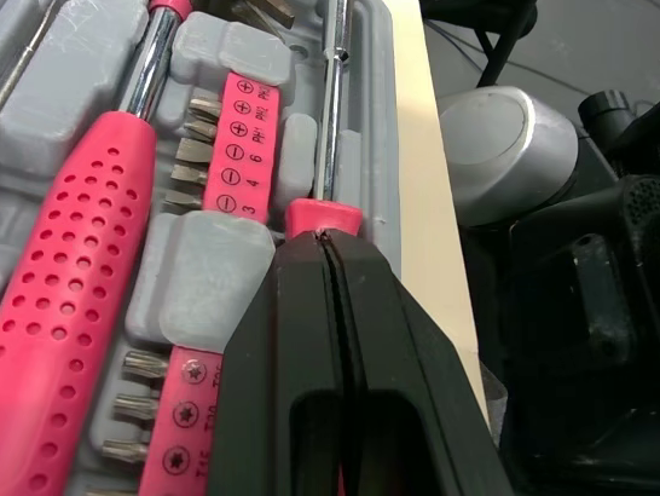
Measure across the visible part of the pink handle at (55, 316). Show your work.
Physical size ≈ 2.0 cm
Edge pixels: (5, 296), (108, 338)
Size in pixels = sqrt((108 - 5)^2 + (338 - 296)^2) = 111 px
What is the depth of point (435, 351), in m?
0.065
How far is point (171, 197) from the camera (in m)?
0.114
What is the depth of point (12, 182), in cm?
10.8
